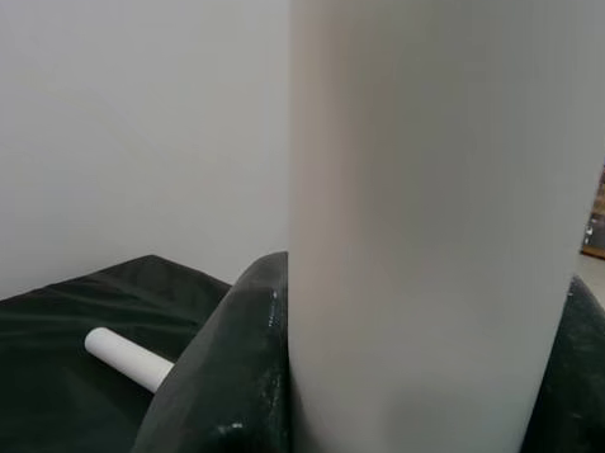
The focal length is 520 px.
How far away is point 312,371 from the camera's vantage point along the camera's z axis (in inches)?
2.38

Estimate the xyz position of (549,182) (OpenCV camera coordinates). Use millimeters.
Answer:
(28, -5, 56)

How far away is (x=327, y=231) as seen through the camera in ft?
0.184

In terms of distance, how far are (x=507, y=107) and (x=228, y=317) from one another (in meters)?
0.043

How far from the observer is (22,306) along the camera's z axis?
0.584 m

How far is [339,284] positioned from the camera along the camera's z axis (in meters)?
0.056

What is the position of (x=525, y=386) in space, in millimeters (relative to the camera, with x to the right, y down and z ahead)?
(26, 19, 59)

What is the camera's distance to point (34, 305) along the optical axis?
58.9cm

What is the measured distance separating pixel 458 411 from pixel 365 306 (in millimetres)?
17

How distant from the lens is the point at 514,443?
6.2 cm

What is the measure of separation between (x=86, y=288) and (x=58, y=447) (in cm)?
27.7

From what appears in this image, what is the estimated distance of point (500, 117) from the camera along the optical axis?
5.3 cm

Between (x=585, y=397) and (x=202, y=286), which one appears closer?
(x=585, y=397)

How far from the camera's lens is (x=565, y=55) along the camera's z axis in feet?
0.169

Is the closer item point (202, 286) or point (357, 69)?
point (357, 69)

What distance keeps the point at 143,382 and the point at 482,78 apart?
1.512 feet

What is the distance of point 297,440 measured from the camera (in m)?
0.066

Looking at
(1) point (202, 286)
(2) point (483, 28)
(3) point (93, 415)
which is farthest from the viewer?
(1) point (202, 286)

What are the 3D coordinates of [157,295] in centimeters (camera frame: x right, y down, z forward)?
(-17.2, 8.3, 63.9)

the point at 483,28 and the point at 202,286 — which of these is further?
the point at 202,286

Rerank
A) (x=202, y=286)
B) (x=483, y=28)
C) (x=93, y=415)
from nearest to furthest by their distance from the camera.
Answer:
(x=483, y=28) → (x=93, y=415) → (x=202, y=286)

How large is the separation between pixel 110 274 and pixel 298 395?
66.6 centimetres

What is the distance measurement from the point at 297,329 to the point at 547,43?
0.041 m
